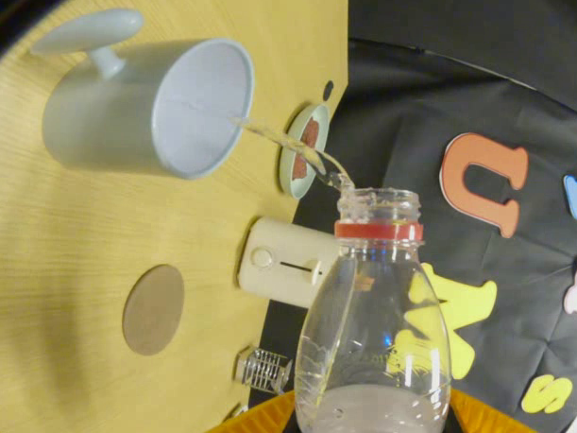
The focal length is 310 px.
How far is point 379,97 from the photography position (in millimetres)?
881

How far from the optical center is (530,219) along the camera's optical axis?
777 millimetres

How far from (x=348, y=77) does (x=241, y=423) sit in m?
1.031

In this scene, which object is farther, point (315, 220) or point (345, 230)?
point (315, 220)

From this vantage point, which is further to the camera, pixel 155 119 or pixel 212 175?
pixel 212 175

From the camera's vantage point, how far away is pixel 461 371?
0.727 metres

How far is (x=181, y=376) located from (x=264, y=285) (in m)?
0.204

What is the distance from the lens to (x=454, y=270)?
0.775 meters

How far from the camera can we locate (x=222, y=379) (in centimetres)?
48.7

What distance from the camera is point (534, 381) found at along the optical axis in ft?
2.248

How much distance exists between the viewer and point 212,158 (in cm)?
17.9

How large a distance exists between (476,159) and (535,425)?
123.4 cm

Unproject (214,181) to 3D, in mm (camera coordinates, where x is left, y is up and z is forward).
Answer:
(88, 48, 357)

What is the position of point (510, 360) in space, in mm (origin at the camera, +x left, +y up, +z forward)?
(-710, -527, 712)

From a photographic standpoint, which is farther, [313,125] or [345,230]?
[313,125]

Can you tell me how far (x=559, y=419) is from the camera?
0.627 m

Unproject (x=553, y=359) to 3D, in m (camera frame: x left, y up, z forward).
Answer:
(-0.936, -0.565, 0.688)

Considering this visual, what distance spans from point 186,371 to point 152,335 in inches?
4.72

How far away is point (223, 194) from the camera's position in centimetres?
38.7

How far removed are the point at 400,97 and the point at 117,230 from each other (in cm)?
90.5

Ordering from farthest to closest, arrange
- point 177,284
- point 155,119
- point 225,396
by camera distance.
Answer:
point 225,396, point 177,284, point 155,119

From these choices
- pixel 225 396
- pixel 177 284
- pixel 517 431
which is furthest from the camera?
pixel 225 396

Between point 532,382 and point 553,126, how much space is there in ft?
3.654
